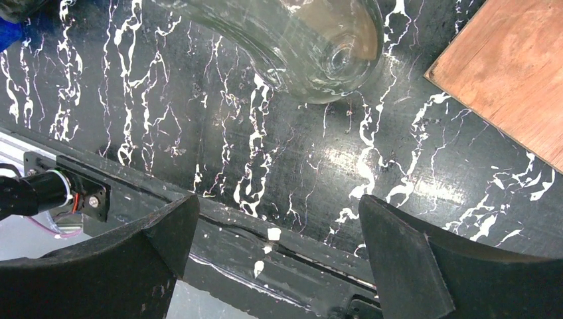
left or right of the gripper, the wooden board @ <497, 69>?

Right.

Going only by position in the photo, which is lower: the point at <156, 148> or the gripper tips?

The gripper tips.

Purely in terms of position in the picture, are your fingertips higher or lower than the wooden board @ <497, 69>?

Lower.

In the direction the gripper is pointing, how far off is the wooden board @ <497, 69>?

Approx. 5.5 in.

